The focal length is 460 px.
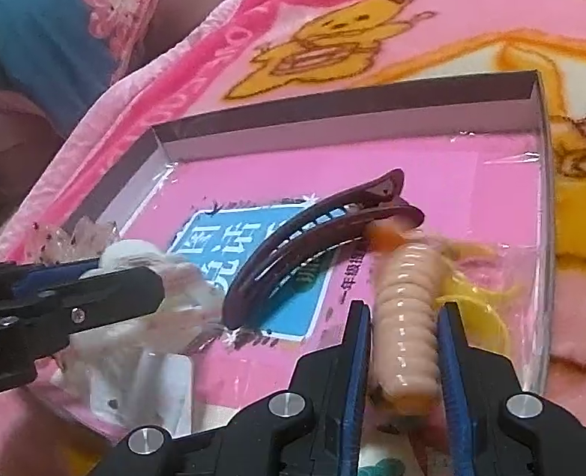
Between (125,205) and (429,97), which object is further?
(125,205)

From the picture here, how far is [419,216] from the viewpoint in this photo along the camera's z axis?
0.204 meters

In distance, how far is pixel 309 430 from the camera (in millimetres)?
79

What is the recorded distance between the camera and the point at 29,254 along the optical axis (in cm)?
28.3

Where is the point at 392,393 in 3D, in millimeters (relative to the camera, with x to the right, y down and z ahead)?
(22, 37, 103)

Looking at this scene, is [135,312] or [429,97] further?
[429,97]

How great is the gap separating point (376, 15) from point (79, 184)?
37.4cm

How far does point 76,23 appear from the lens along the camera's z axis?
19.04 inches

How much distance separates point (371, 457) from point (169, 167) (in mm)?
302

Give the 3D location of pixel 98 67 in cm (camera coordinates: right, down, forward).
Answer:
(-25.6, -20.3, 51.7)

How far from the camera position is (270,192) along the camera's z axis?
293 millimetres

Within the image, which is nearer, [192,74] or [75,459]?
[75,459]

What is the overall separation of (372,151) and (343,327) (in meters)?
0.128

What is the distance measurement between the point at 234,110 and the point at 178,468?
0.284 metres

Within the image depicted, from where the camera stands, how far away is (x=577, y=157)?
0.207m

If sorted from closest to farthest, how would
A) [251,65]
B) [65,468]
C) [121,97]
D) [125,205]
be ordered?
[65,468] → [125,205] → [251,65] → [121,97]

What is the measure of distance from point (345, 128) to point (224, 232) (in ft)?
0.333

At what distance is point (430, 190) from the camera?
231 mm

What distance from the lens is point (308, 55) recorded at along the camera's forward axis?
44.1cm

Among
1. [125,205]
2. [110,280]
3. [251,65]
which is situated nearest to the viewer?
[110,280]

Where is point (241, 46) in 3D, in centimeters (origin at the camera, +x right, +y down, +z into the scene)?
(-7.5, -24.2, 55.6)

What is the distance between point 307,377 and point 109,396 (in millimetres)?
146

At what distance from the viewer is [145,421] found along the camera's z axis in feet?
0.610
